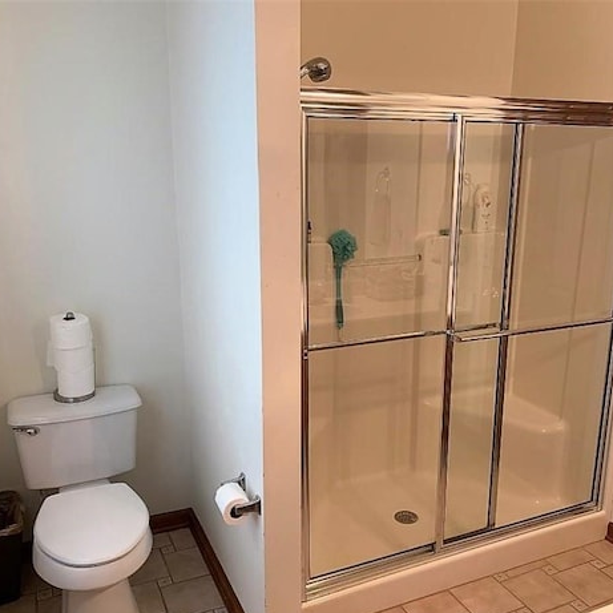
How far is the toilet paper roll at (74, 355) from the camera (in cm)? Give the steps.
Edges: (47, 359), (94, 357)
Real span ≈ 16.8 cm
Span in pixels = √((94 − 47)² + (359 − 357)²) = 47 px
Focal length ≈ 670 px
Distance = focal length × real span ÷ span in pixels = 670 × 16.8 ÷ 47 = 239.5 cm
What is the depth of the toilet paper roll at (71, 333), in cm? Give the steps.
Edges: (49, 331), (92, 331)
Real span ≈ 15.2 cm
Span in pixels = 92 − 49 = 43 px
Distance = focal length × real span ÷ span in pixels = 670 × 15.2 ÷ 43 = 236.8 cm
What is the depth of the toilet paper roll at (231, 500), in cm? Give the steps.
Edges: (223, 483), (241, 520)
Real span ≈ 12.2 cm
Span in pixels = √((241 − 223)² + (520 − 483)²) = 41 px
Distance = focal length × real span ÷ span in pixels = 670 × 12.2 ÷ 41 = 199.4 cm
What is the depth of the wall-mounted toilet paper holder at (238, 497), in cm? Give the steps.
Edges: (238, 474), (260, 514)
Real span ≈ 13.4 cm
Span in pixels = √((260 − 238)² + (514 − 474)²) = 46 px
Distance = focal length × real span ÷ span in pixels = 670 × 13.4 ÷ 46 = 195.2 cm
